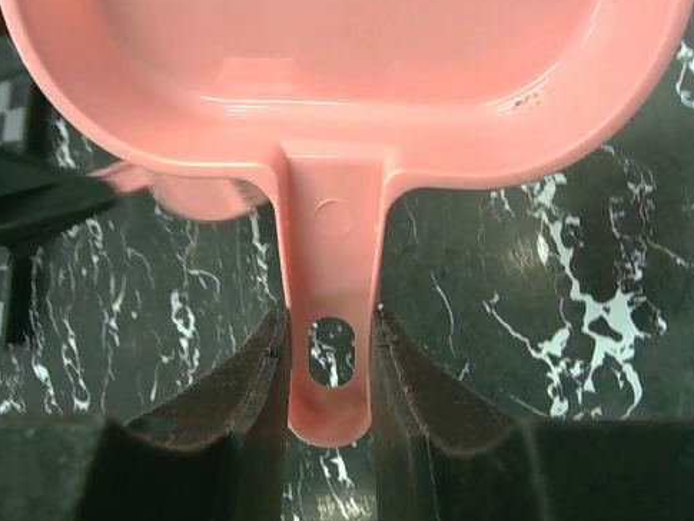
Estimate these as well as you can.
Guess how far the surface at (70, 78) is from the lens. Roughly is fine.
about 0.13 metres
Guess how far the surface at (218, 455) is from the lens. Roughly is fine.
about 0.05 metres
Guess how far the surface at (587, 236) is from the lens. Roughly is fine.
about 0.32 metres
Guess how far the surface at (112, 345) is from the lens. Roughly is fine.
about 0.52 metres
